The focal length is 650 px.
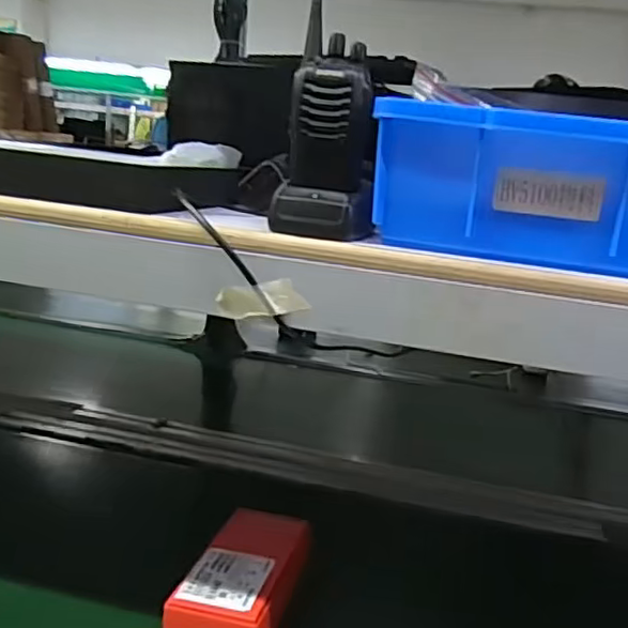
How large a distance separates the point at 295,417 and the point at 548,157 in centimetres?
143.7

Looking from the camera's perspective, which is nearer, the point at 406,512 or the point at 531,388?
the point at 406,512

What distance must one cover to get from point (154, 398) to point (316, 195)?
6.678 ft

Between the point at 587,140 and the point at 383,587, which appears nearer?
the point at 587,140

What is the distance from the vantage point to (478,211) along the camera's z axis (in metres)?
0.423

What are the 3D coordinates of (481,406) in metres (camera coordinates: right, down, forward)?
(0.408, 0.223, 1.531)

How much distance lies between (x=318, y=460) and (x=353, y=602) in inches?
8.13

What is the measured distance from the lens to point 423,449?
1.570m

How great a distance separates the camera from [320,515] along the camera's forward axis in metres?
0.934

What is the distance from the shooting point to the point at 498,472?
59.59 inches

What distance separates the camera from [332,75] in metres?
0.444

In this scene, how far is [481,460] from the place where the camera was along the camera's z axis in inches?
60.00

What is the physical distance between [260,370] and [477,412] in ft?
1.900

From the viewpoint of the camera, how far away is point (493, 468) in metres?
1.517

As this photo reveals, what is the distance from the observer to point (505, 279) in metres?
0.412

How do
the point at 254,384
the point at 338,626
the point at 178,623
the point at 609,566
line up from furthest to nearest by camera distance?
the point at 254,384, the point at 338,626, the point at 609,566, the point at 178,623

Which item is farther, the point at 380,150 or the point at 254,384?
the point at 254,384

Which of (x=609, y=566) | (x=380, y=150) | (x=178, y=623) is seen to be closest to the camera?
(x=380, y=150)

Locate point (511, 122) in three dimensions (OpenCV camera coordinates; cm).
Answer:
(12.6, -12.2, 39.9)

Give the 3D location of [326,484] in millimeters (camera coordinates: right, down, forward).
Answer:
(21, 250, 952)

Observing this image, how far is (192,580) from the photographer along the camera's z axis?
642 millimetres

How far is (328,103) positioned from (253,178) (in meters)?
0.144

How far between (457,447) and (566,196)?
1227 mm
